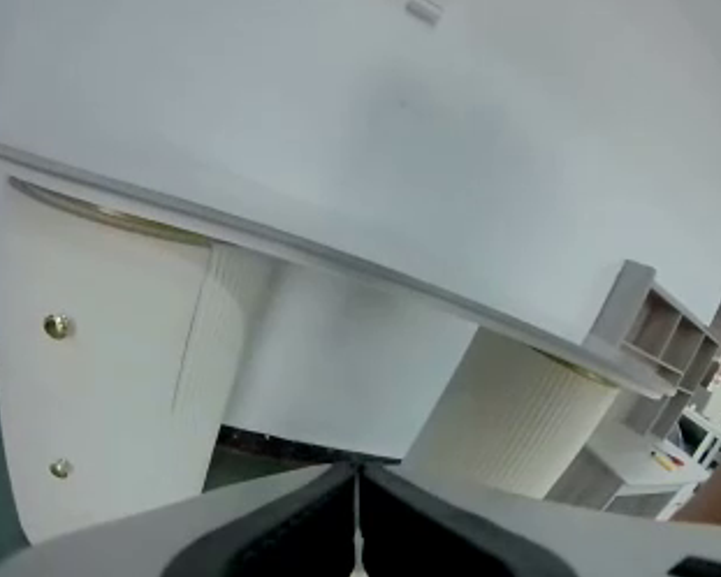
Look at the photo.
<question>Using depth, how far is the spot at (402, 79) from the spot at (383, 188)?
A: 0.13 meters
B: 0.59 meters
C: 1.27 meters
D: 0.27 meters</question>
<answer>D</answer>
<question>The spot at (402, 79) and the spot at (462, 443): which of them is farther from the lens?
A: the spot at (402, 79)
B: the spot at (462, 443)</question>
<answer>A</answer>
<question>camera to the spot at (246, 232) distance pls
A: 0.08 meters
B: 0.28 meters
C: 0.15 meters</question>
<answer>B</answer>
<question>How far does the spot at (383, 188) lie from the point of view of this shot?
A: 1.46 meters
B: 0.85 meters
C: 2.53 meters
D: 0.49 meters</question>
<answer>B</answer>
<question>How far back from the lens is the spot at (641, 487)?
A: 0.89 meters
B: 0.46 meters</question>
<answer>A</answer>
<question>Compute the depth of the spot at (348, 399) in camera coordinates.
A: 1.03 meters
B: 0.64 meters</question>
<answer>A</answer>
